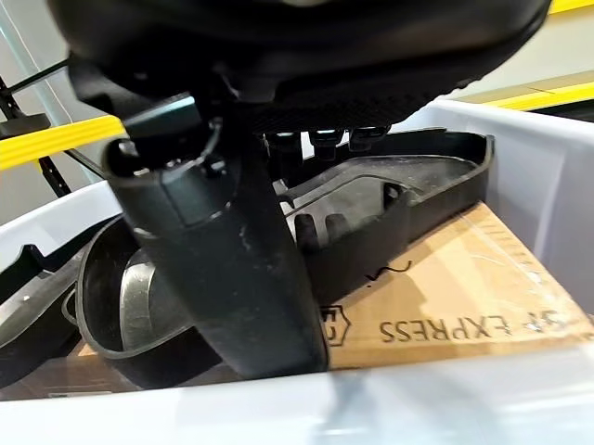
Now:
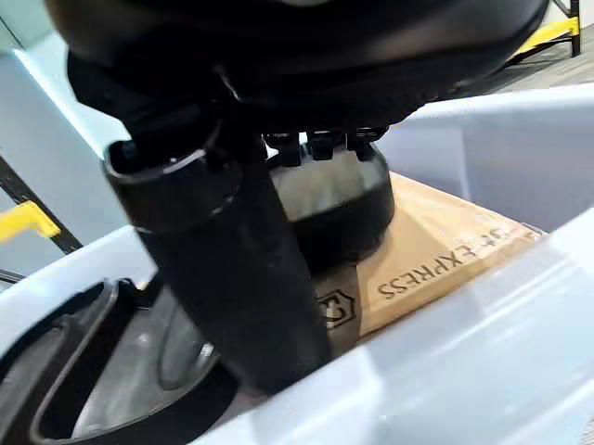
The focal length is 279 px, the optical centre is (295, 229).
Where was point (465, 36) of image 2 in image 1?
on the gripper
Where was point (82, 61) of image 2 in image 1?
on the gripper
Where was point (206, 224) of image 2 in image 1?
on the gripper
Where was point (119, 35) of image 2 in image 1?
on the gripper
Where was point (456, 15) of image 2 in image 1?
on the gripper
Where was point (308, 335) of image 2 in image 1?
on the gripper
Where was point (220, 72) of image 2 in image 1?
on the gripper
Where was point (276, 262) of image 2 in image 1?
on the gripper
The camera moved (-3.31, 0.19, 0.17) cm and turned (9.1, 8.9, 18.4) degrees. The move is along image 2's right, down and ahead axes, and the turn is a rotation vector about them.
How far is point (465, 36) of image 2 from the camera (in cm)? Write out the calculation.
Match in image 1: it moves with the camera, so can't triangulate
Estimated depth ≈ 4.7 cm
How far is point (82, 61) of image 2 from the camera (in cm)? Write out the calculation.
Match in image 1: it moves with the camera, so can't triangulate
Estimated depth ≈ 4.8 cm
